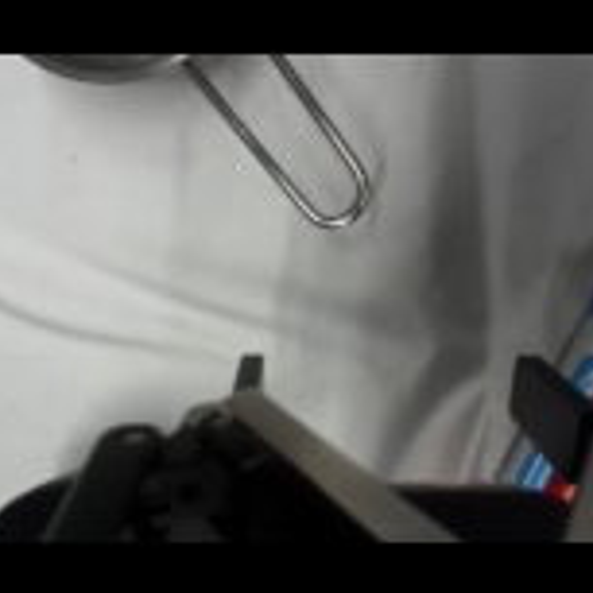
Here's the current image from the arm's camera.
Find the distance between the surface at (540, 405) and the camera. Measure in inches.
I'd estimate 5.1 inches.
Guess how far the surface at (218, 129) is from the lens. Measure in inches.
About 8.5 inches from the camera.
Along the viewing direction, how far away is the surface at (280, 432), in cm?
The surface at (280, 432) sits about 9.6 centimetres away.
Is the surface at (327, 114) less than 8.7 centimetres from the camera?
no
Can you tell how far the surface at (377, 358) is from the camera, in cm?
Estimated at 21.9 centimetres.
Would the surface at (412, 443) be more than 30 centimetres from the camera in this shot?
no
